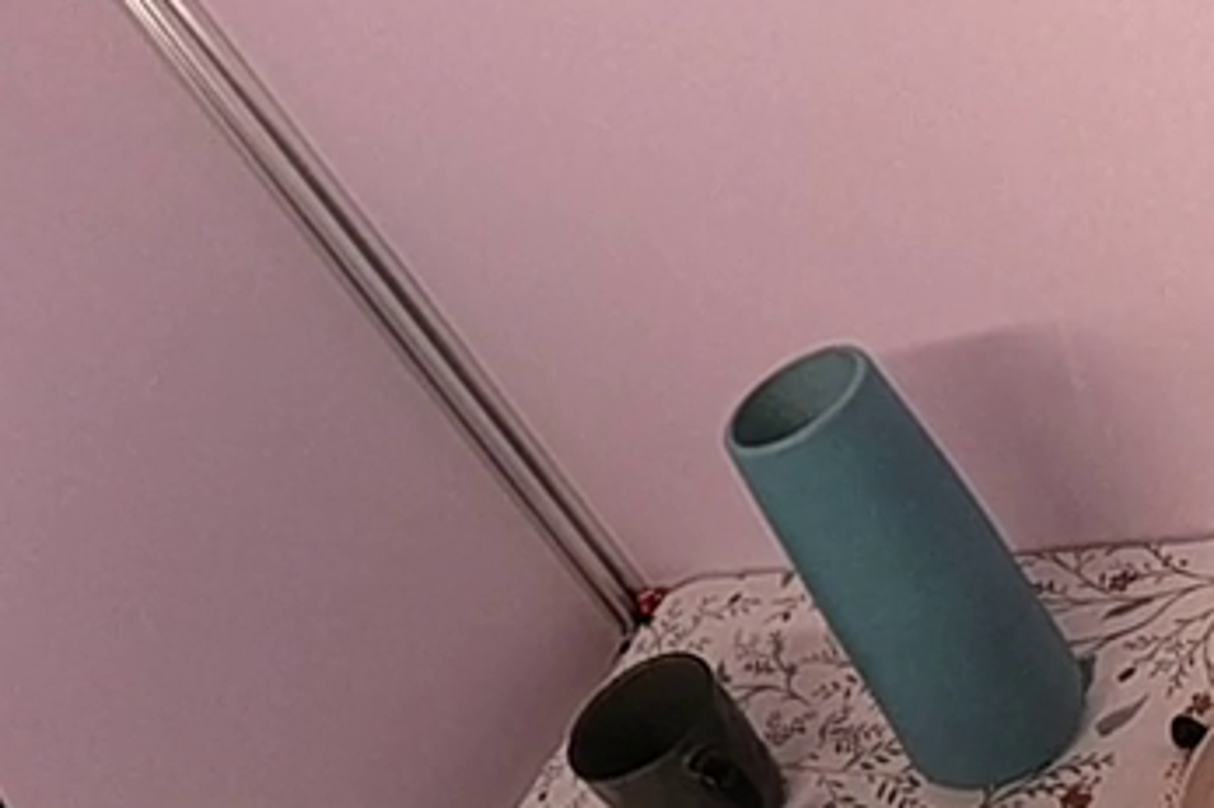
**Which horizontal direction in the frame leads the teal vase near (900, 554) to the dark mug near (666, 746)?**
left

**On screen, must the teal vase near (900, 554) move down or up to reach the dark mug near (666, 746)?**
down

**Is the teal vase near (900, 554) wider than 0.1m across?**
No.

